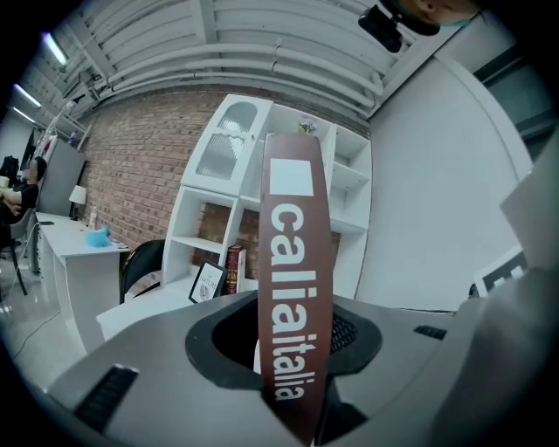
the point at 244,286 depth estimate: 746 mm
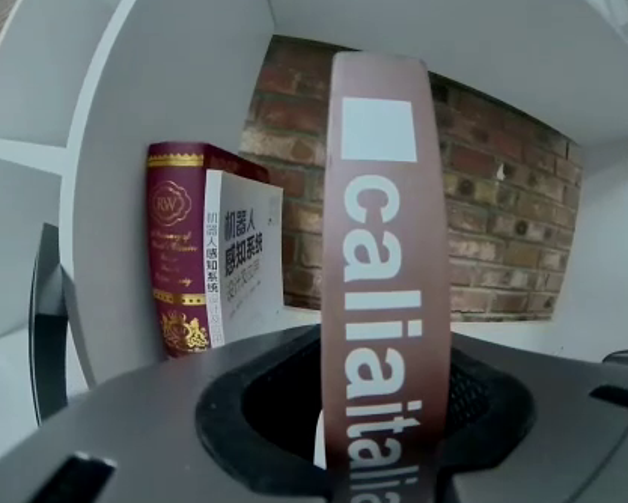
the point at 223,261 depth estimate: 154 mm
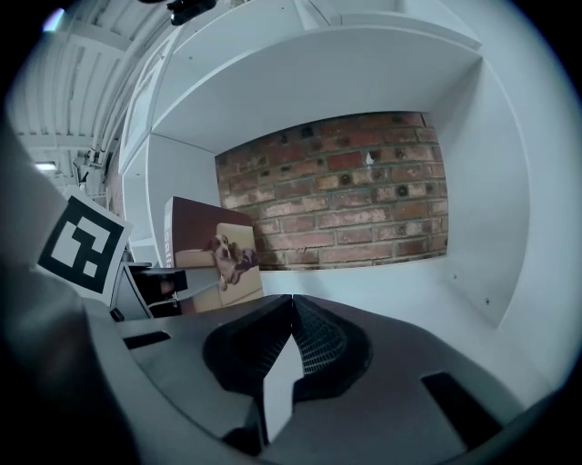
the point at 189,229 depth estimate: 162 mm
